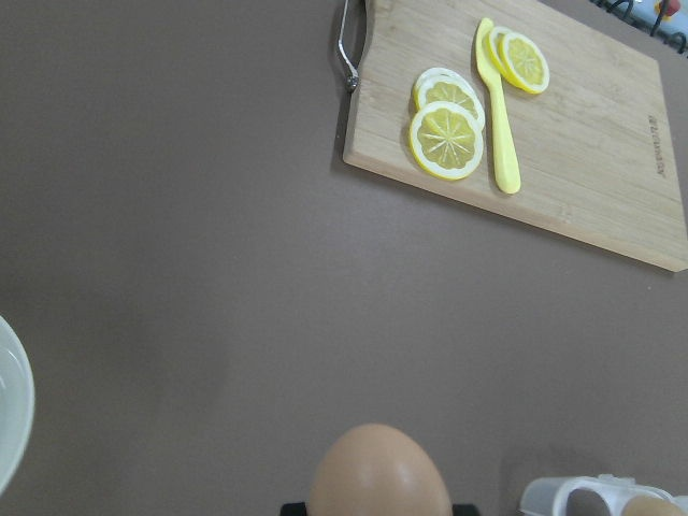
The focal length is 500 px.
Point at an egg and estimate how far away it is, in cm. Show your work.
Pixel: (373, 473)
Edge pixels: (317, 469), (436, 469)
Span in pixels = 436 - 317 = 119 px
Physical span ~ 4.0 cm
Distance from the camera = focal length * physical span / span in pixels = 500 * 4.0 / 119 = 16.8 cm
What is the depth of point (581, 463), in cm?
34.5
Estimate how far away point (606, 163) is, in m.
0.438
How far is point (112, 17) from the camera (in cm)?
32.3
